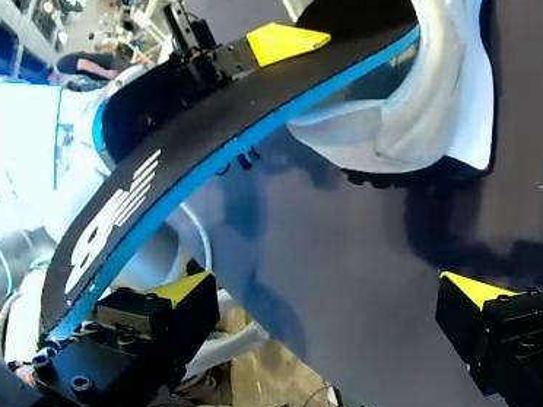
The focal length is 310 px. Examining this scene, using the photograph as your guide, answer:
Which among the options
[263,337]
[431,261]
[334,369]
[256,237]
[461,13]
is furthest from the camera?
[263,337]

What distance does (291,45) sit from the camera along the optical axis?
0.152 meters

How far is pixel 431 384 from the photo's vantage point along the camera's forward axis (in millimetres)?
199

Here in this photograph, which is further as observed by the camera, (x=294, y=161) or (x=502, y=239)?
(x=294, y=161)

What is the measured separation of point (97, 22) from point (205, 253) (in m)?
7.671

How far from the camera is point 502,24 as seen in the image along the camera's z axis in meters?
0.135

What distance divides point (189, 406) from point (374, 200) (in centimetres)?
312.1

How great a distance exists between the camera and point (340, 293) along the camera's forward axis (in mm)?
281

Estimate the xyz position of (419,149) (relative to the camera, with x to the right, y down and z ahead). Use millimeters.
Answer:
(70, -25, 133)

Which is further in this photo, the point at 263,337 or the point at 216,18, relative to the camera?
the point at 263,337

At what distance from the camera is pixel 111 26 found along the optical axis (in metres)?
5.713

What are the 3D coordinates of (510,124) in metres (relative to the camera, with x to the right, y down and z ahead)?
(0.148, -0.046, 0.145)

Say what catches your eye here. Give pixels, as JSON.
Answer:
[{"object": "insole", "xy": [219, 149]}]

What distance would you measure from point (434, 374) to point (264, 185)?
27.7 cm

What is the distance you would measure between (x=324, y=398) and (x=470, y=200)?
5.693 feet

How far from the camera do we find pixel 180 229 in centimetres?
66.2

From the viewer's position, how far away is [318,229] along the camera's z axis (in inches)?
11.82

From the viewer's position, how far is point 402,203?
0.723 ft
